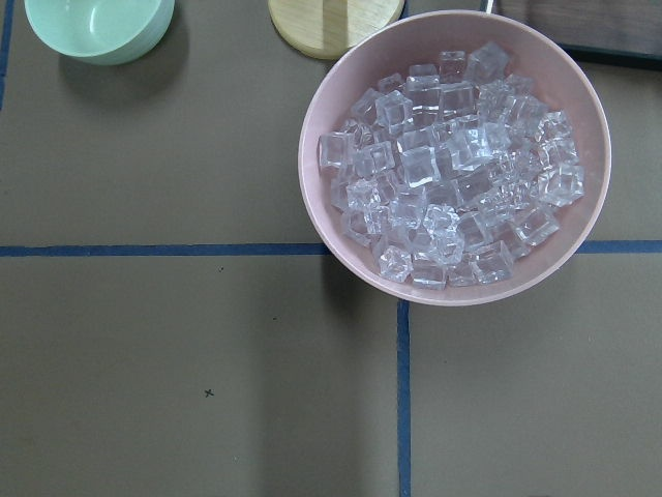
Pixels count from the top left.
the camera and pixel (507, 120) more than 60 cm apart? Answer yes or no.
no
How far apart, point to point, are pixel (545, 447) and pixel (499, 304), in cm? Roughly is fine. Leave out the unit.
12
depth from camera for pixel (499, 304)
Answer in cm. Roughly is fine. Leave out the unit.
39
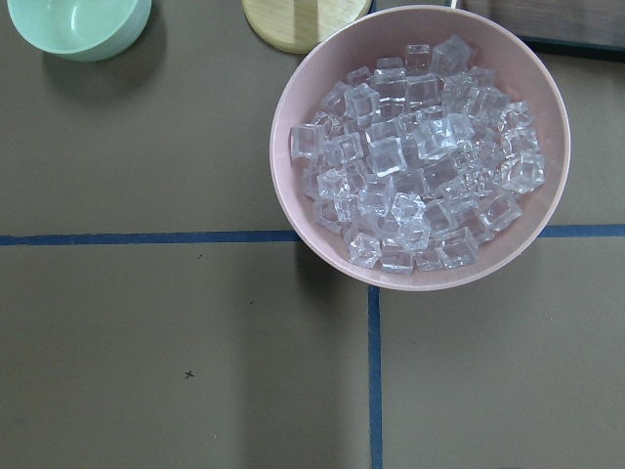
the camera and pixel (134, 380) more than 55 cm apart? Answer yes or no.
no
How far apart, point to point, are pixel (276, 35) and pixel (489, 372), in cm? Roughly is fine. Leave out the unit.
36
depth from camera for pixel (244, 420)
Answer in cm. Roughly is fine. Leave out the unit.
40
